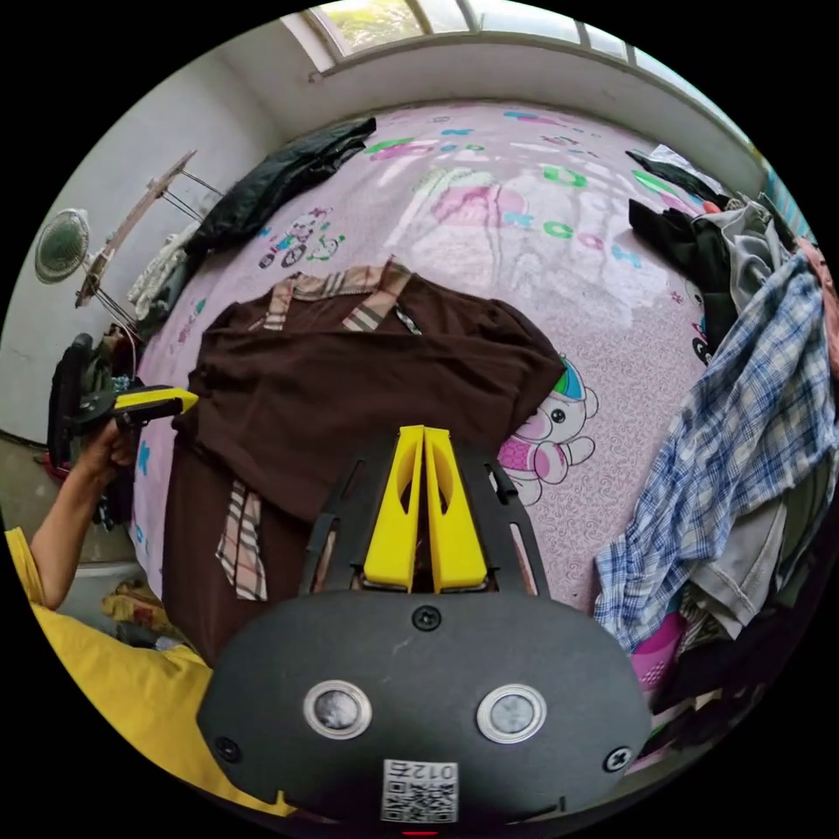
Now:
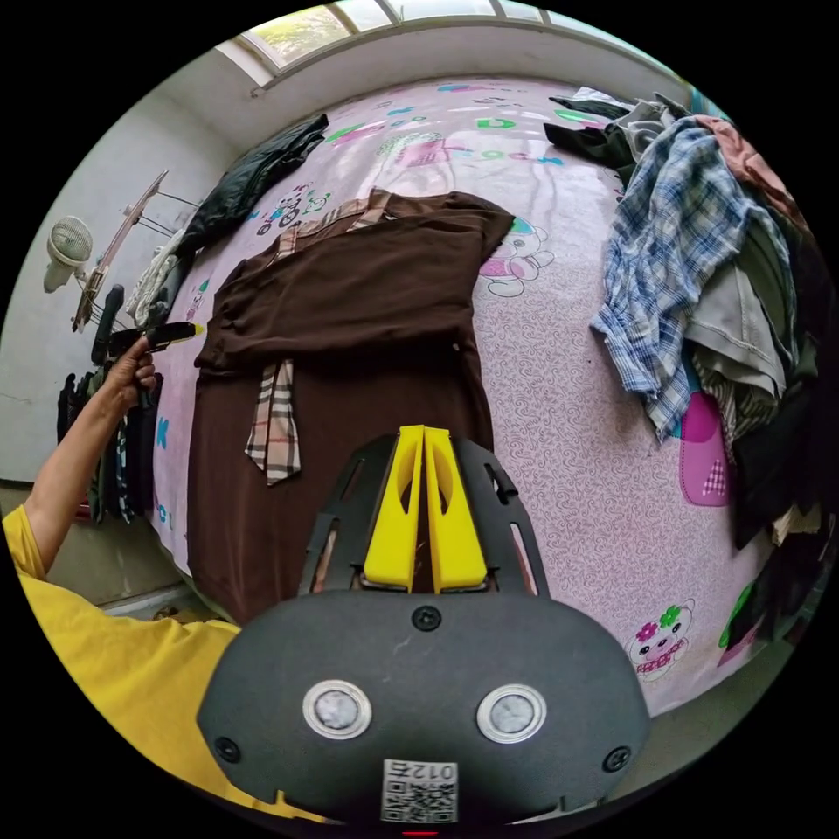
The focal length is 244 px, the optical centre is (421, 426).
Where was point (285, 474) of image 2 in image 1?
[253, 598]
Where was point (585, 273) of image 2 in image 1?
[622, 480]
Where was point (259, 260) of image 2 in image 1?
[249, 312]
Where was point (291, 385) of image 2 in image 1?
[258, 525]
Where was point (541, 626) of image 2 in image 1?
on the gripper
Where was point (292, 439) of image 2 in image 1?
[259, 574]
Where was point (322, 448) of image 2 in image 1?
[288, 594]
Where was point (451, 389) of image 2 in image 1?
hidden
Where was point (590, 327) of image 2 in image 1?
[595, 557]
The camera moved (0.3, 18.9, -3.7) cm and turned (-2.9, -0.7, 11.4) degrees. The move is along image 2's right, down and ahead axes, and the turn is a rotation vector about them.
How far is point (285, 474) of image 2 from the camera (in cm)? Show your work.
Same point in image 1: (253, 598)
Lens distortion: too large to triangulate
Depth: about 27.5 cm
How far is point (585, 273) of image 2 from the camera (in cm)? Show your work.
Same point in image 1: (622, 480)
Lens distortion: too large to triangulate
Depth: about 22.3 cm
